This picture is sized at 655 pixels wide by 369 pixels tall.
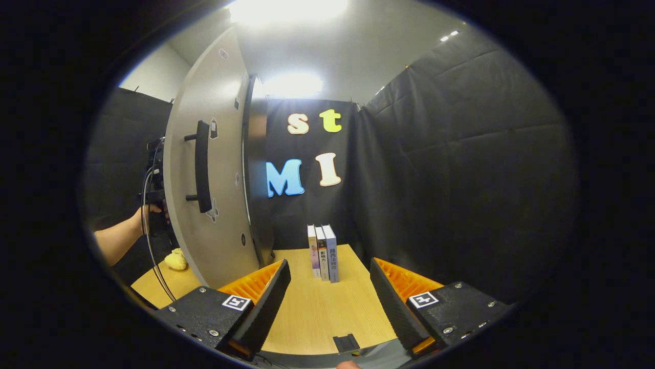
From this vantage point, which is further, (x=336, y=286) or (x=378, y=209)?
(x=378, y=209)

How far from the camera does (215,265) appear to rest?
0.21 m

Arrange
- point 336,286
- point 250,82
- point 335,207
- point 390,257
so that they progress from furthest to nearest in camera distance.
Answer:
point 335,207
point 390,257
point 336,286
point 250,82

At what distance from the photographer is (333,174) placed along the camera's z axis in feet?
4.02

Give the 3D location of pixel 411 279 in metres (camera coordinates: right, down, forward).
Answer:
(0.061, 0.076, 0.092)

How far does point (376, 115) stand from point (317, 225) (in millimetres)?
1005

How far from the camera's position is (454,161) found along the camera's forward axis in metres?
0.51

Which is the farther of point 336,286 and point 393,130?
point 393,130

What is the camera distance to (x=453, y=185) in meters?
0.52

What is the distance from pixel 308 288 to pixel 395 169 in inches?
33.16

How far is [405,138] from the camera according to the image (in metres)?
0.80

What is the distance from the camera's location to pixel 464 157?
45.4cm

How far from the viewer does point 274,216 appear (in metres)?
1.12

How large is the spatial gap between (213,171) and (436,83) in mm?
925

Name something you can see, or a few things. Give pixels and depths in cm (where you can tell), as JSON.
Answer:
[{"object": "dark bar handle", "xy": [203, 166], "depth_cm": 16.9}, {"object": "wooden table", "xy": [317, 312]}]

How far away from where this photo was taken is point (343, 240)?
3.827 feet

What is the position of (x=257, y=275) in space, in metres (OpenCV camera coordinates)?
(-0.056, 0.079, 0.104)

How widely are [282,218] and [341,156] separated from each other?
0.70 meters
